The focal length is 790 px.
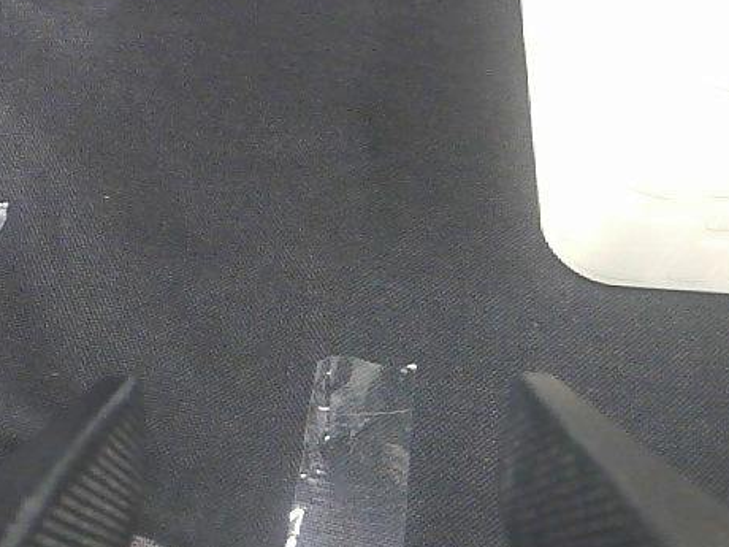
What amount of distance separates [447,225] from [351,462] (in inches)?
4.81

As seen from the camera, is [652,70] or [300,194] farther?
[300,194]

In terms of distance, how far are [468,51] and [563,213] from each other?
0.121 m

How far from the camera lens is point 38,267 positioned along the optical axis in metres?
0.358

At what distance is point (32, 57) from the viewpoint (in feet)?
1.369

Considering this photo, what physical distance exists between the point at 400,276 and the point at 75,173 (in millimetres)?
168

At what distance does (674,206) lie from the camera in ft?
1.062

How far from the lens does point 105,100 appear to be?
406 mm

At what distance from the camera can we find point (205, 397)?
335mm

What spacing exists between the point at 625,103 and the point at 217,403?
20.0 cm

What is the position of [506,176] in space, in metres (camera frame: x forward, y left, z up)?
(0.396, -0.070, 0.048)

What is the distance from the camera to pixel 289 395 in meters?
0.337

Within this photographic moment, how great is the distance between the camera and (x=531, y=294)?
366 millimetres

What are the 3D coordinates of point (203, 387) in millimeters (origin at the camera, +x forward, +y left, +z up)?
(337, 68, -48)

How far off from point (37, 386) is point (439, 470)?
0.170m

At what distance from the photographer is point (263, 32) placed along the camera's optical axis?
435 mm

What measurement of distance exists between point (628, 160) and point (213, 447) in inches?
7.86

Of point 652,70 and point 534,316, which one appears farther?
point 534,316

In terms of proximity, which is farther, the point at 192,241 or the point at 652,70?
the point at 192,241

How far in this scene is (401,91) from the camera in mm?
420

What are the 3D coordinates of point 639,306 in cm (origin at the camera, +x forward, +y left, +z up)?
(36.6, -12.3, -1.4)
